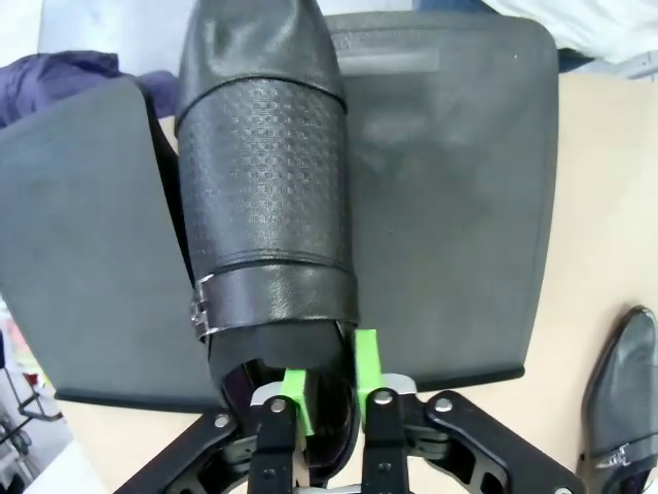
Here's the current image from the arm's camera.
How far away from the viewer does the spot at pixel x=624, y=175 sit? Use a full sentence.
=> The spot at pixel x=624, y=175 lies at roughly 28.0 cm from the camera.
The spot at pixel x=637, y=384 and the spot at pixel x=533, y=193: distance? Use a full sentence.
=> Between the spot at pixel x=637, y=384 and the spot at pixel x=533, y=193, the distance is 27.8 cm.
What depth would a depth sensor at the camera report for the spot at pixel x=175, y=332? Use a full sentence.
=> From the lens, the spot at pixel x=175, y=332 is about 24.6 cm away.
